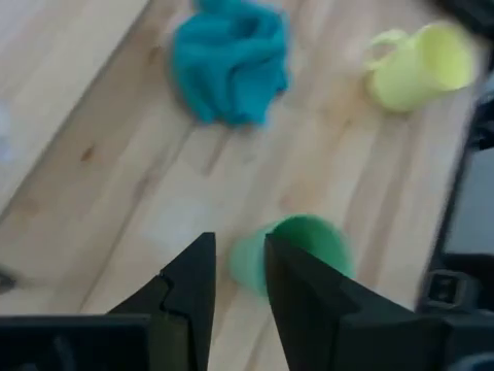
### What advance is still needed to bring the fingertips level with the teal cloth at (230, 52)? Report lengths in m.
Approx. 0.282 meters

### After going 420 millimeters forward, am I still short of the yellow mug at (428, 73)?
No

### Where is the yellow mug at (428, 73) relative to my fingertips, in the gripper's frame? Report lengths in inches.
Right 9.4 inches; up 2.0 inches; forward 12.1 inches

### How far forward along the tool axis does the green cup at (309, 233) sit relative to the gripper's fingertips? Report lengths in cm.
Approx. 17.1 centimeters

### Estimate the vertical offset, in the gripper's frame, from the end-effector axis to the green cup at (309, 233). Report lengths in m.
Down 0.084 meters

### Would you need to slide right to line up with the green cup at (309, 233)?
Yes

